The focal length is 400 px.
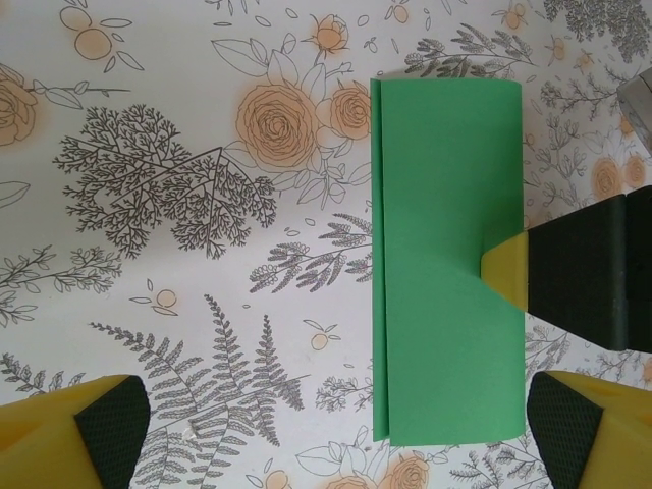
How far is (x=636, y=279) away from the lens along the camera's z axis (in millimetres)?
151

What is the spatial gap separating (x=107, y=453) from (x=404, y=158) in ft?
0.58

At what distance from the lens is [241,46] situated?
0.18 meters

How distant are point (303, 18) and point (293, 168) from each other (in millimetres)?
73

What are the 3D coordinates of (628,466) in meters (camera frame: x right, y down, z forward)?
(0.048, 0.036, 0.064)

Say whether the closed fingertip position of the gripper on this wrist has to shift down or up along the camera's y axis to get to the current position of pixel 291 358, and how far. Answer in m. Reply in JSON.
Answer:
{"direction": "down", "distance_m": 0.019}

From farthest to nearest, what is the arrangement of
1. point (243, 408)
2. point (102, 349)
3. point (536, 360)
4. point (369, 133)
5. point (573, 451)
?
point (536, 360) > point (369, 133) > point (243, 408) > point (102, 349) > point (573, 451)

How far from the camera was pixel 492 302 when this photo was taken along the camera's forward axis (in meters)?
0.21

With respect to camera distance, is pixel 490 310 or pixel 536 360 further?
pixel 536 360

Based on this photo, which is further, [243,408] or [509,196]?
[509,196]

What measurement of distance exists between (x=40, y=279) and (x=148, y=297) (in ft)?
0.12

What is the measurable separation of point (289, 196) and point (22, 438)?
5.38 inches

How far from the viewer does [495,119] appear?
0.21 m

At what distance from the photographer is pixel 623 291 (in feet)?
0.49

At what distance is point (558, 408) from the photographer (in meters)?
0.08

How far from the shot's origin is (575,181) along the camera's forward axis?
11.10 inches

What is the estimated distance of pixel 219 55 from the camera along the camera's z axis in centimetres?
17.2

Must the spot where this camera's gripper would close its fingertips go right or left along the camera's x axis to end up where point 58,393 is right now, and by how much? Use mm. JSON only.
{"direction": "left", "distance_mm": 57}

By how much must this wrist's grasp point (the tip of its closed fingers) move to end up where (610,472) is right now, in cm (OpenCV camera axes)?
(4.7, 0.5, -2.6)

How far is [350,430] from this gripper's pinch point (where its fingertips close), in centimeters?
12.4

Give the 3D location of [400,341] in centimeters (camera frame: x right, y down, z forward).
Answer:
(3.7, 5.1, 20.7)

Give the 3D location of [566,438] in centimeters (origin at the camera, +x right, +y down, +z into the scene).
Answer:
(4.8, 3.9, 7.9)

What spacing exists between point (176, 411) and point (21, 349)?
2.41 inches

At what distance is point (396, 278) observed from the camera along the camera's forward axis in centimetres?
20.6

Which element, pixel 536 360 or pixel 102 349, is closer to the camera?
pixel 102 349

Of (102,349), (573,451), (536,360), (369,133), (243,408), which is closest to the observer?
(573,451)

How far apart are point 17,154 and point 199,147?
0.208ft
